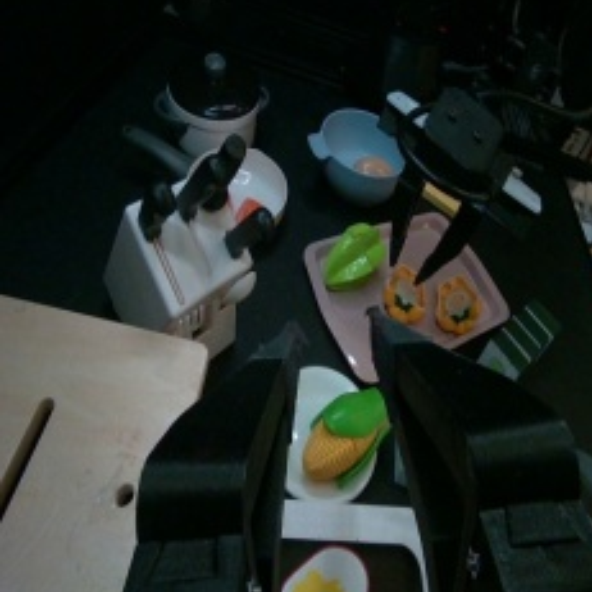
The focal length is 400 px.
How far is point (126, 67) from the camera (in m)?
0.595
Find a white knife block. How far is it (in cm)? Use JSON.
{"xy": [185, 301], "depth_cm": 26.2}
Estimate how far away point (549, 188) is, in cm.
63.8
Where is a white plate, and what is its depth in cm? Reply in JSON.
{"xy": [319, 385], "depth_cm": 35.8}
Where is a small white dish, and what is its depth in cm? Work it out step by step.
Pixel: (339, 572)
Edge pixels: (296, 572), (365, 572)
Size in pixels = 365 - 296 = 69 px
True size: about 4.0 cm
Depth = focal length * true size / size in pixels = 400 * 4.0 / 69 = 23.2 cm
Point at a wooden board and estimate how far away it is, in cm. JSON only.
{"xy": [103, 393], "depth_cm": 21.5}
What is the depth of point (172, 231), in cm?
26.6
